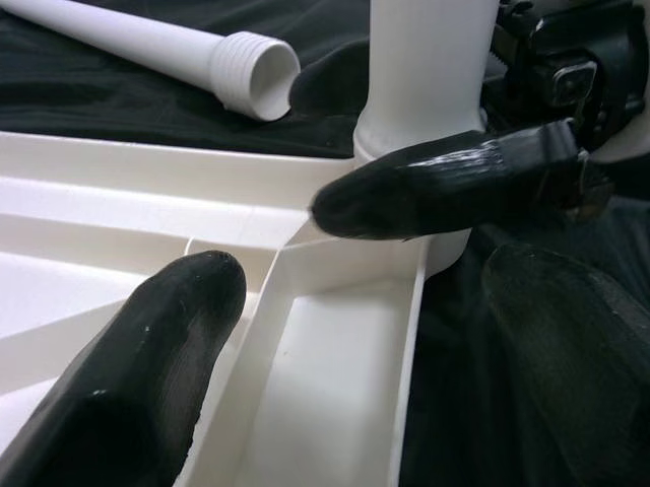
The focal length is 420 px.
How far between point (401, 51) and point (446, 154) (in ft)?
0.12

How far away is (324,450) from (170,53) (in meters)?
0.26

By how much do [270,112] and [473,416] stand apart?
0.19 metres

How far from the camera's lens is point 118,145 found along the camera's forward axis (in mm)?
206

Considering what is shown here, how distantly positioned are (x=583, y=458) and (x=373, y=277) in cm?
10.3

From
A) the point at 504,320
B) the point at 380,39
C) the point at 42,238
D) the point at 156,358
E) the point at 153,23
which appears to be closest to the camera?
the point at 156,358

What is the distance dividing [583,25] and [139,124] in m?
0.23

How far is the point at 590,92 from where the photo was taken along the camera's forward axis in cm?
11.8

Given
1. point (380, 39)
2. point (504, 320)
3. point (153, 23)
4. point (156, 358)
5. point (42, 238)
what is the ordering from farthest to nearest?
point (153, 23) > point (42, 238) > point (380, 39) > point (504, 320) > point (156, 358)

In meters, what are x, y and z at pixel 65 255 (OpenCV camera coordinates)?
(-0.116, 0.006, 0.178)

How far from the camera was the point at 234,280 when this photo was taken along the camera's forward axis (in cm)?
9.2

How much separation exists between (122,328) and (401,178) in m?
0.07

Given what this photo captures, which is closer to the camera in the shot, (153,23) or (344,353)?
(344,353)

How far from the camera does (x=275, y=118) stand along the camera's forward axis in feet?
0.80

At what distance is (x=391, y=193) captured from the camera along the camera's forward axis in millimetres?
107

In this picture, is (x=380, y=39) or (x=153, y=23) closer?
(x=380, y=39)

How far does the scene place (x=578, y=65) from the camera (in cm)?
11.3

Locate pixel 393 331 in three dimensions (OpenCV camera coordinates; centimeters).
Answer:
(2.4, 3.3, 15.0)

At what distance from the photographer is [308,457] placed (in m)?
0.12

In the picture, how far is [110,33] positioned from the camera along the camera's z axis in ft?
1.00

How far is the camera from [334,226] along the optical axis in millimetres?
130

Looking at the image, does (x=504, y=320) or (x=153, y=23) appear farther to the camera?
(x=153, y=23)

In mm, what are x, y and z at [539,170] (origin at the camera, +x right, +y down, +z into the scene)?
(52, -18, 101)
